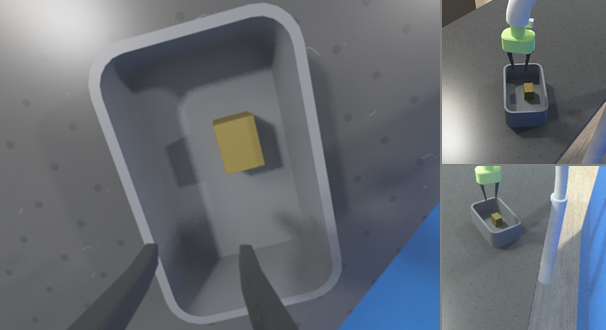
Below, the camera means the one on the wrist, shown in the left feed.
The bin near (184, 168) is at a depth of 286mm.
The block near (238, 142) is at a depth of 233mm.
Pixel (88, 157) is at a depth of 284mm.
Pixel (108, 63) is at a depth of 185mm.
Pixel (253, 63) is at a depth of 262mm.
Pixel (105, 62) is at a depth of 184mm.
